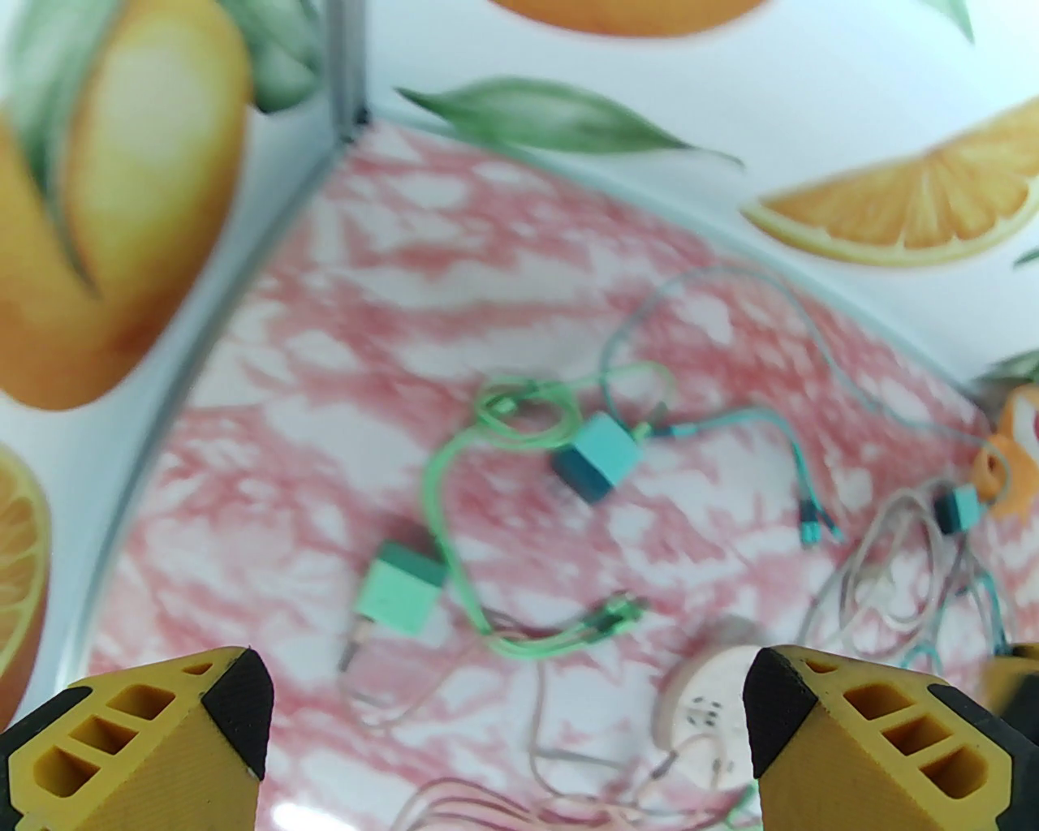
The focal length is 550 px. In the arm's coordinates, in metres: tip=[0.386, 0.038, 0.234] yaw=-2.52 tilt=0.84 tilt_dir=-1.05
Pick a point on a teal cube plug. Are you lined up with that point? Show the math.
Teal cube plug: pixel (402, 587)
Where the gripper would land if lowered straight down: (432, 632)
Gap right in the image ≈ -0.018 m
Gap up in the image ≈ 0.025 m
Image right, in the arm's axes = (cos(yaw), sin(yaw)) = (cos(-2.52), sin(-2.52)) = (-0.813, -0.582)
Image up, in the arm's axes = (-sin(yaw), cos(yaw)) = (0.582, -0.813)
Move = gap right · image right + gap up · image up = -0.018 · (-0.813, -0.582) + 0.025 · (0.582, -0.813) = (0.029, -0.010) m
Goal = tip + move = (0.386, 0.038) + (0.029, -0.010) = (0.415, 0.028) m
Distance to move = √(0.029² + (-0.010)²) = 0.031 m
Lined up (within 0.02 m)? 0.031 ≥ 0.02, so no
